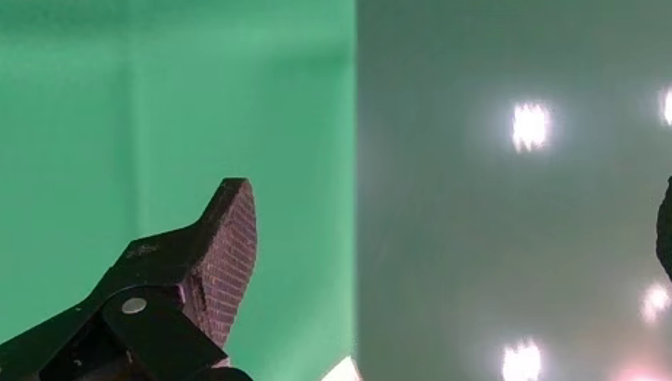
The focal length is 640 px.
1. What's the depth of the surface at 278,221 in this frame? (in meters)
0.452 m, roughly.
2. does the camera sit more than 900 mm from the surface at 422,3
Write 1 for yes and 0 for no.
0
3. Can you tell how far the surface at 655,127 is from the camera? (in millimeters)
About 669 mm from the camera.
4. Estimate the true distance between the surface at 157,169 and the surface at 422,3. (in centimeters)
They're about 22.9 cm apart.
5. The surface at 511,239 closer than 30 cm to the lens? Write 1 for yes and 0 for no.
0
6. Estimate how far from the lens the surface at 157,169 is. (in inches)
Its depth is about 15.9 in.
